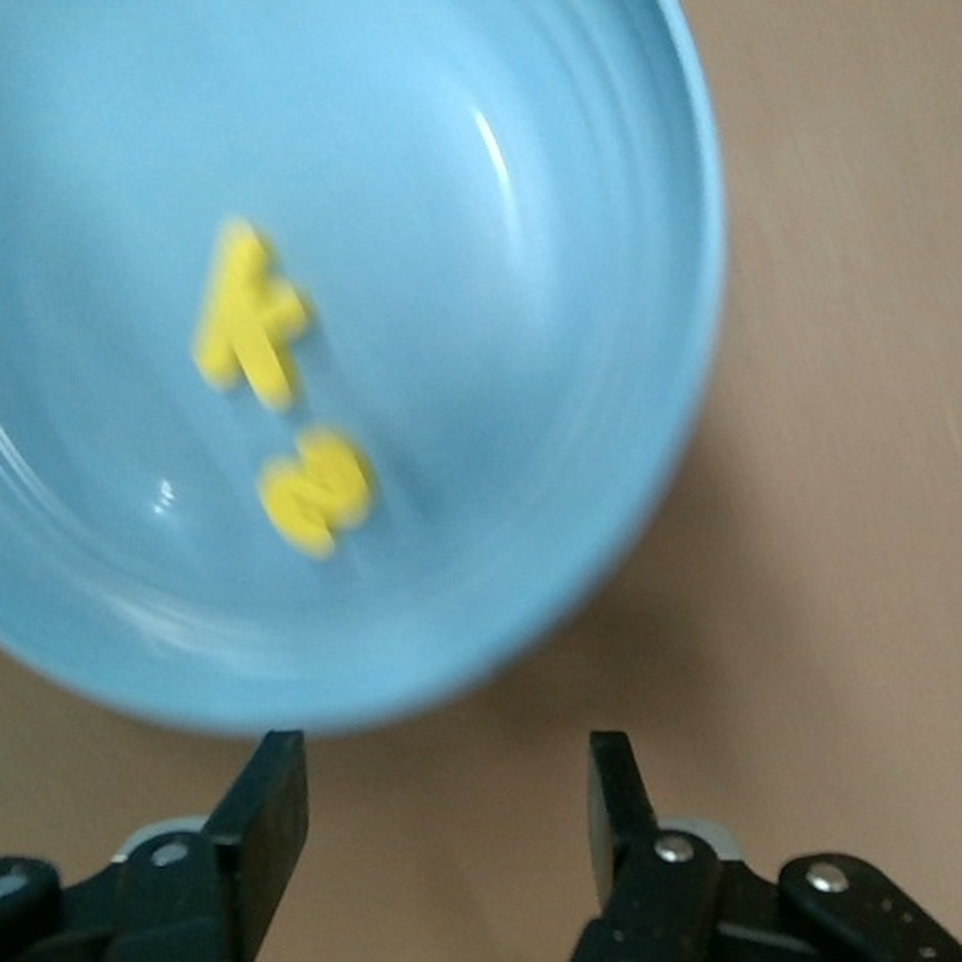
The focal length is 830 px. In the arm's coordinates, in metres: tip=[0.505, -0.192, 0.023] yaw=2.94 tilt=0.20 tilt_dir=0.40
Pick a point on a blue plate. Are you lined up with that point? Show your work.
Blue plate: at (462, 137)
Going straight down, the gripper lands at: (474, 696)
Error right in the image ≈ 0.000 m
Error up in the image ≈ 0.126 m
Image right, in the arm's axes = (cos(yaw), sin(yaw)) = (cos(2.94), sin(2.94)) = (-0.980, 0.200)
Image up, in the arm's axes = (-sin(yaw), cos(yaw)) = (-0.200, -0.980)
Move = error right × image right + error up × image up = 0.000 × (-0.980, 0.200) + 0.126 × (-0.200, -0.980) = (-0.025, -0.123) m
Target = tip + move = (0.505, -0.192) + (-0.025, -0.123) = (0.480, -0.315) m
Length of the move = √((-0.025)² + (-0.123)²) = 0.126 m
Lined up (within 0.02 m)? 0.126 ≥ 0.02, so no
